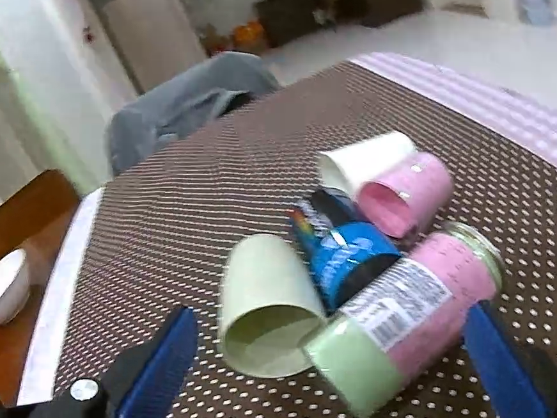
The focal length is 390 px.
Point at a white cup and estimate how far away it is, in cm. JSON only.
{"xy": [349, 166], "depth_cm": 36.1}
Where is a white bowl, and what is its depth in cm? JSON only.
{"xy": [0, 296], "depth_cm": 45.3}
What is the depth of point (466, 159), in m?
0.41
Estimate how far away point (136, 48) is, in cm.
320.5
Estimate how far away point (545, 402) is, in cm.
6.6
